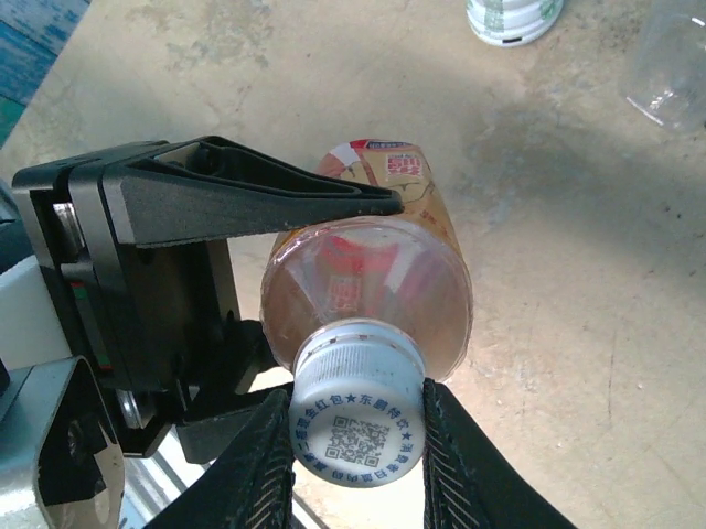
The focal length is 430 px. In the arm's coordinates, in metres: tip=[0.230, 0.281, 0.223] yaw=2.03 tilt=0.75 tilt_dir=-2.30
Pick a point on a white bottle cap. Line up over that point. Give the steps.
White bottle cap: at (359, 424)
Spot straight below the gripper: (359, 409)
Gap right in the image ~ 0.004 m
Gap up in the image ~ -0.002 m
Image right, in the arm's axes = (cos(yaw), sin(yaw)) = (cos(2.03), sin(2.03)) = (-0.443, 0.896)
Image up, in the arm's axes = (-sin(yaw), cos(yaw)) = (-0.896, -0.443)
Move = gap right * image right + gap up * image up = 0.004 * (-0.443, 0.896) + (-0.002) * (-0.896, -0.443) = (0.000, 0.004) m
Target = tip + move = (0.230, 0.281) + (0.000, 0.004) = (0.230, 0.285) m
Distance to move = sqrt(0.000**2 + 0.004**2) = 0.004 m
Lined up before the move (within 0.02 m)? 0.004 < 0.02, so yes
